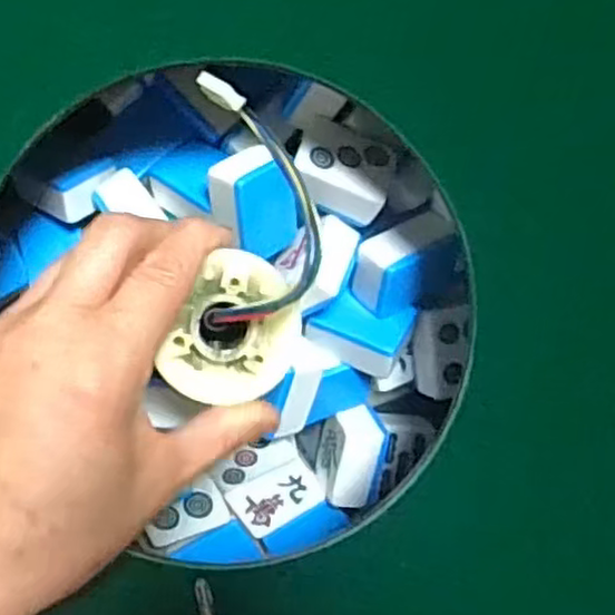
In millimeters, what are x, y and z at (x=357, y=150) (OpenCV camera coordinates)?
(21, -72, 366)

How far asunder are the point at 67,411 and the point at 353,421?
0.204 m

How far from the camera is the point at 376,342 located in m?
0.379

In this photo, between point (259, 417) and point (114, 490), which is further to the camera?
point (259, 417)

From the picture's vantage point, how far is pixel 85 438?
0.231 metres

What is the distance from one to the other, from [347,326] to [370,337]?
1.2 cm

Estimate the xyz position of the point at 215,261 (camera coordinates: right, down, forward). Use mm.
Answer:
(-35, -17, 285)

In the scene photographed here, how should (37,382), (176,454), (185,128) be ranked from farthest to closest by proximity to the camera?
(185,128), (176,454), (37,382)

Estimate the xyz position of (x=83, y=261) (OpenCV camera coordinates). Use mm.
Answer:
(-76, -15, 252)

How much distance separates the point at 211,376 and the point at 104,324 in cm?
5.9

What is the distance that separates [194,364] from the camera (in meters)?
0.293

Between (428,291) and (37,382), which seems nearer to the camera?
(37,382)

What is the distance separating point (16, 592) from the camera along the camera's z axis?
0.233m

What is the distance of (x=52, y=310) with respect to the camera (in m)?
0.244

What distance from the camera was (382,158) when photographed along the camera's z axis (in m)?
0.365

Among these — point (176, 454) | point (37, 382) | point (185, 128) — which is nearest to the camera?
point (37, 382)

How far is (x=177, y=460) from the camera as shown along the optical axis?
0.882 ft

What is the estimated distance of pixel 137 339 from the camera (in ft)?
0.803

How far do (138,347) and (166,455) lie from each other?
0.144 ft

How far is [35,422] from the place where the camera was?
9.09 inches

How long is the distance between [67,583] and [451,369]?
0.760 ft

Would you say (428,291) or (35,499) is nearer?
(35,499)
